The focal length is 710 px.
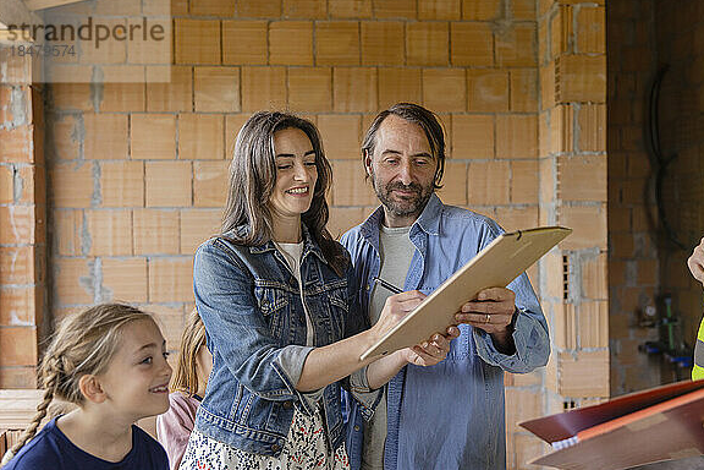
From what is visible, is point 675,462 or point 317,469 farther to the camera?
point 675,462

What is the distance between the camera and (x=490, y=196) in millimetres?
3531

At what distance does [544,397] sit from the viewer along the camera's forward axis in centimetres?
357

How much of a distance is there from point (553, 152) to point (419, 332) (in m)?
2.22

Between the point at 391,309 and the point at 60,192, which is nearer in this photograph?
the point at 391,309

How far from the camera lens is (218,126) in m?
3.43

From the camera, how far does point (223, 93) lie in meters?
3.42

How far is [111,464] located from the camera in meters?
1.53

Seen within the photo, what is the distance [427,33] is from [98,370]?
98.7 inches

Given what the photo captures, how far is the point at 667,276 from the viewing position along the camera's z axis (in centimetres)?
469

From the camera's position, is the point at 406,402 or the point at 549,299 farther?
the point at 549,299

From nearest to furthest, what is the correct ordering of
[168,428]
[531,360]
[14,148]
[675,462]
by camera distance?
[531,360] → [168,428] → [14,148] → [675,462]

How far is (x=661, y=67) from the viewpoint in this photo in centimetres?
468

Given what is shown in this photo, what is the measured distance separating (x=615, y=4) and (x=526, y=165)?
72.9 inches

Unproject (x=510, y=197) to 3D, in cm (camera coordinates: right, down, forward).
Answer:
(79, -19, 354)

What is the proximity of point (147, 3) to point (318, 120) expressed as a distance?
991 millimetres

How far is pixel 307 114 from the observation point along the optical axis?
11.3 ft

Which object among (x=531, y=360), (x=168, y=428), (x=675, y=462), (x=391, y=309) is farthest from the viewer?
(x=675, y=462)

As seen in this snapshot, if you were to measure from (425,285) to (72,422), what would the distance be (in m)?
0.94

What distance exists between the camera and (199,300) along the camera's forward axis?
1591 mm

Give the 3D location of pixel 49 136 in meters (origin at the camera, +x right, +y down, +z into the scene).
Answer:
(-1.45, -0.47, 3.39)

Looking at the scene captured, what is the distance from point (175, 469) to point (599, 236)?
7.23 ft

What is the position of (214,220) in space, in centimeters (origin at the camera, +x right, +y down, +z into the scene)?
(-67, -7, 345)
